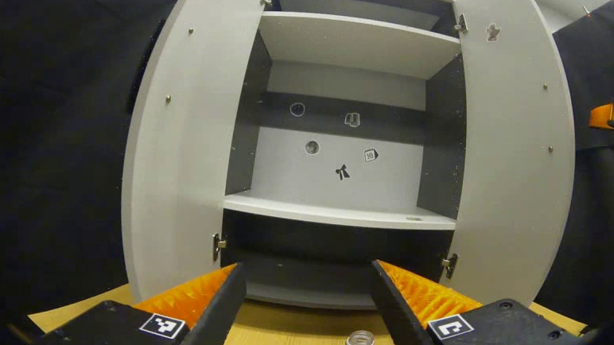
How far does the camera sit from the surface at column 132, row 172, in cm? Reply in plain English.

The distance between the lens and the surface at column 132, row 172 is 17.2 centimetres.

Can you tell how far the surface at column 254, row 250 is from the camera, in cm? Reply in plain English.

The depth of the surface at column 254, row 250 is 67.4 centimetres.

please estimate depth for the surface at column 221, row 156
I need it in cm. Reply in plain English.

The surface at column 221, row 156 lies at roughly 38.6 centimetres from the camera.

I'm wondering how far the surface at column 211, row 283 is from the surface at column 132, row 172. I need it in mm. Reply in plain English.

The 3D distance between the surface at column 132, row 172 and the surface at column 211, row 283 comes to 122 millimetres.

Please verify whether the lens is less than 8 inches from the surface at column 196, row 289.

Yes

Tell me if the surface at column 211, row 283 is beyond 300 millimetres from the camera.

No

